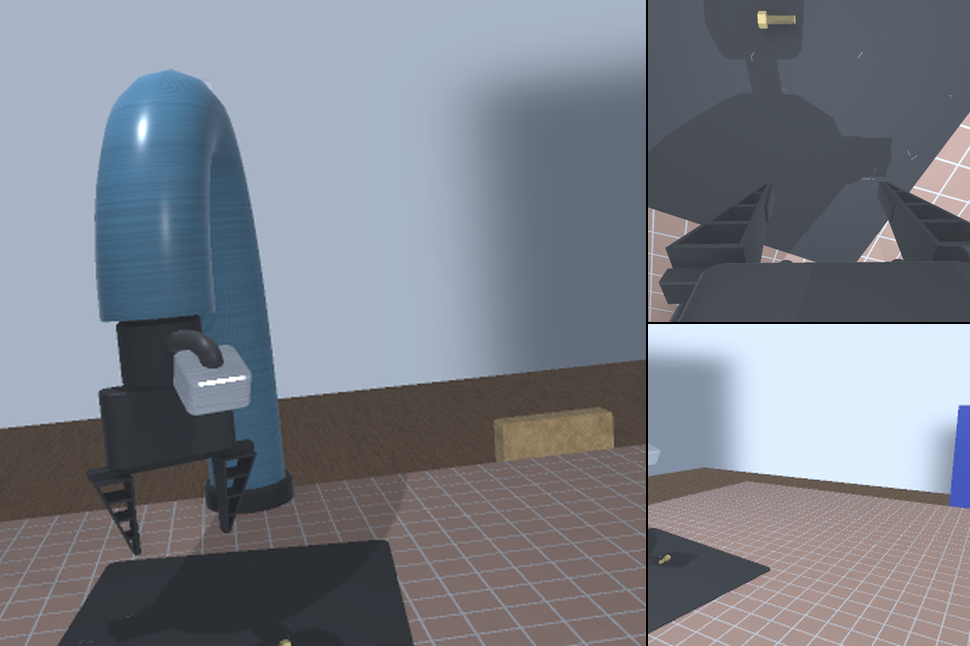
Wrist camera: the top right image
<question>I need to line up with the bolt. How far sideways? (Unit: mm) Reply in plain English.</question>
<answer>The lateral offset of the bolt from the gripper fingertips is 31mm left.</answer>
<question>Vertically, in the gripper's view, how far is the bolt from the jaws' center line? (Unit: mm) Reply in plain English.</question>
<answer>In the wrist view, the vertical jog that puts the tool tip in line with the bolt is 89mm up.</answer>
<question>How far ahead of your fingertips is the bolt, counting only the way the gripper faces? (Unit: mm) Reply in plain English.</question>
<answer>The forward offset of the bolt from the gripper's fingertips along the approach axis is 48mm.</answer>
